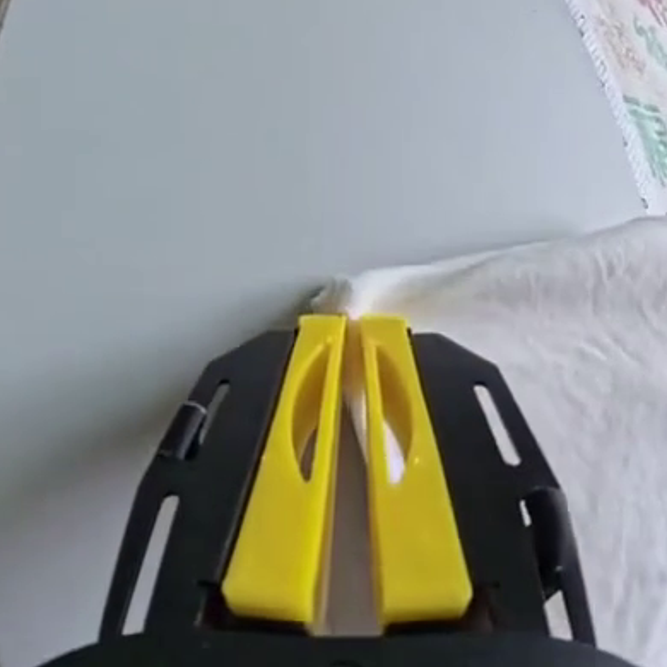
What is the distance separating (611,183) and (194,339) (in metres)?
0.32

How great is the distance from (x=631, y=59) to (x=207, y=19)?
0.48 metres

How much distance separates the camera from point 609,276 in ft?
0.68

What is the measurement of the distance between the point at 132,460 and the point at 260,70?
176mm

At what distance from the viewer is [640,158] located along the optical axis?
1.183ft

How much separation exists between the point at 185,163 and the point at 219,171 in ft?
0.05

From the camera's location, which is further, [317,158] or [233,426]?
[317,158]

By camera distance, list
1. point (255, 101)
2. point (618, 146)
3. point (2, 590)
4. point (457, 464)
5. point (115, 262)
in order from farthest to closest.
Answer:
1. point (618, 146)
2. point (255, 101)
3. point (115, 262)
4. point (2, 590)
5. point (457, 464)

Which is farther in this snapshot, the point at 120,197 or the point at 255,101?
the point at 255,101

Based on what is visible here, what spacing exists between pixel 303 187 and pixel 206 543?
0.529 feet

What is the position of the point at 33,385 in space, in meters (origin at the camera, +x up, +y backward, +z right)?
(-0.018, -0.142, -0.099)

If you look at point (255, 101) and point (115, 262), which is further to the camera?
point (255, 101)

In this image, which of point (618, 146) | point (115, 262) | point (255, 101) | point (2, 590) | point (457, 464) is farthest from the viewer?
point (618, 146)

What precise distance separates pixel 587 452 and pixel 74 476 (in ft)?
0.69

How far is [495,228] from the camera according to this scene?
0.25 meters

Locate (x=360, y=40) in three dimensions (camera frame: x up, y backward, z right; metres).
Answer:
(0.161, -0.234, 0.014)

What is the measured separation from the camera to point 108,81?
170mm

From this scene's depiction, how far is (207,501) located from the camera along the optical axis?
0.08m

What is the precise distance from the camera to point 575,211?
0.939 ft

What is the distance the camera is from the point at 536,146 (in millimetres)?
283

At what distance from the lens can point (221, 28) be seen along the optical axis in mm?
198

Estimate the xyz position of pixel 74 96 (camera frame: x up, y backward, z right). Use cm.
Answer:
(9.4, -16.3, -10.6)

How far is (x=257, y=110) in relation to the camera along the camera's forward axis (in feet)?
0.65
